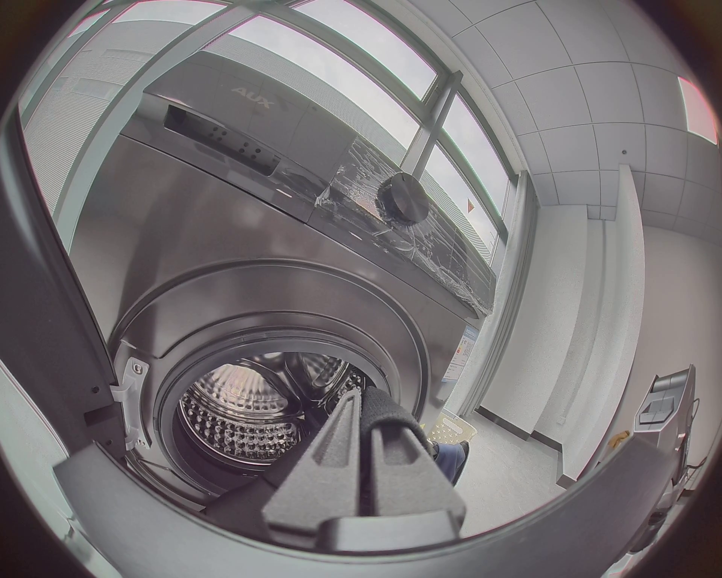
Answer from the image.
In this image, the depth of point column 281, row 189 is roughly 0.149 m.
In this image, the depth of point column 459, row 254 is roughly 0.274 m.
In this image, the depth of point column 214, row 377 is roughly 0.388 m.
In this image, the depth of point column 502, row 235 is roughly 1.765 m.
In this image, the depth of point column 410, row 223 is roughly 0.208 m.
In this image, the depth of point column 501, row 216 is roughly 1.801 m.
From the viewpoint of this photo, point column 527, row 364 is 1.537 m away.
